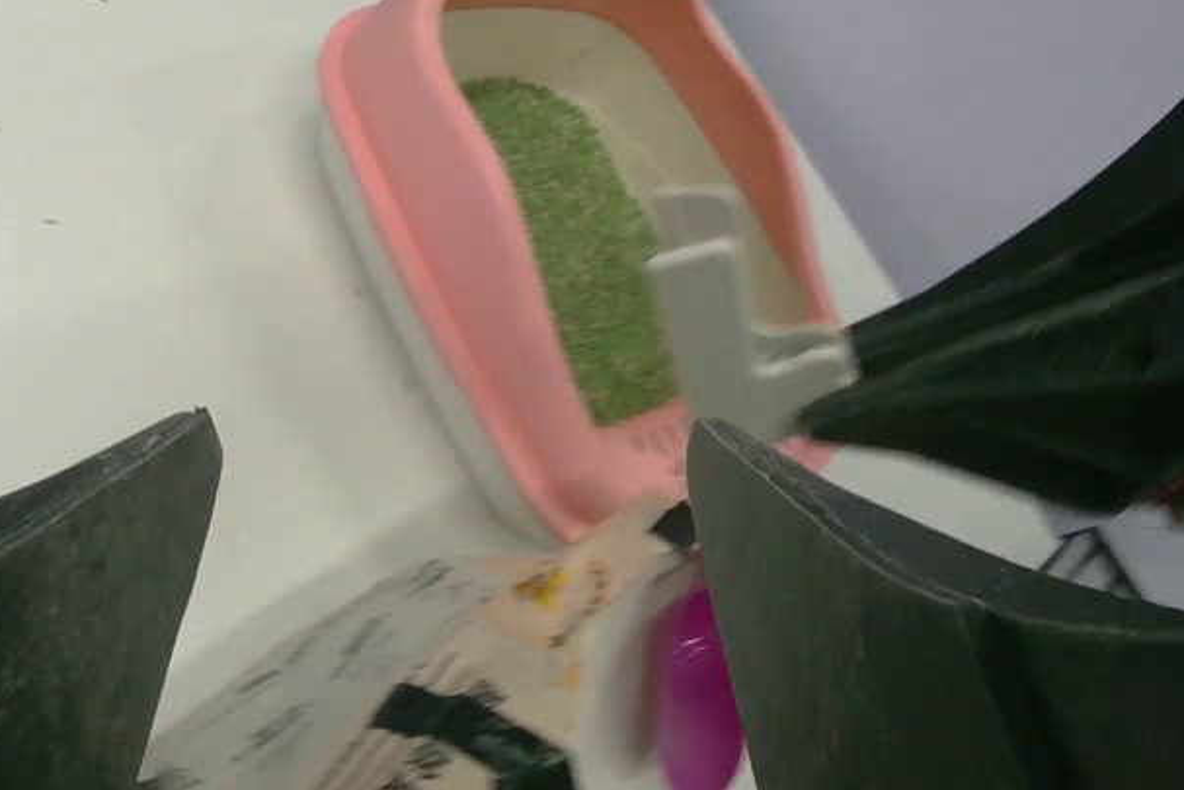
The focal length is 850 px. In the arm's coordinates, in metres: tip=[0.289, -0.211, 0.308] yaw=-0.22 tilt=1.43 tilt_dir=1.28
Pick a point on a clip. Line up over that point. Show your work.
Clip: at (726, 324)
Spot straight below the gripper: (184, 662)
Gap right in the image ≈ 0.071 m
Gap up in the image ≈ 0.043 m
Image right, in the arm's axes = (cos(yaw), sin(yaw)) = (cos(-0.22), sin(-0.22)) = (0.976, -0.218)
Image up, in the arm's axes = (-sin(yaw), cos(yaw)) = (0.218, 0.976)
Move = gap right × image right + gap up × image up = 0.071 × (0.976, -0.218) + 0.043 × (0.218, 0.976) = (0.079, 0.026) m
Target = tip + move = (0.289, -0.211) + (0.079, 0.026) = (0.368, -0.185) m
Length of the move = √(0.079² + 0.026²) = 0.083 m
Lined up already (within 0.02 m)? 0.083 ≥ 0.02, so no
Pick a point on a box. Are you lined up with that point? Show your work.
Box: at (424, 188)
Spot straight below the gripper: (184, 662)
Gap right in the image ≈ 0.060 m
Gap up in the image ≈ 0.215 m
Image right, in the arm's axes = (cos(yaw), sin(yaw)) = (cos(-0.22), sin(-0.22)) = (0.976, -0.218)
Image up, in the arm's axes = (-sin(yaw), cos(yaw)) = (0.218, 0.976)
Move = gap right × image right + gap up × image up = 0.060 × (0.976, -0.218) + 0.215 × (0.218, 0.976) = (0.105, 0.197) m
Target = tip + move = (0.289, -0.211) + (0.105, 0.197) = (0.394, -0.014) m
Length of the move = √(0.105² + 0.197²) = 0.223 m
Lined up (within 0.02 m)? 0.223 ≥ 0.02, so no
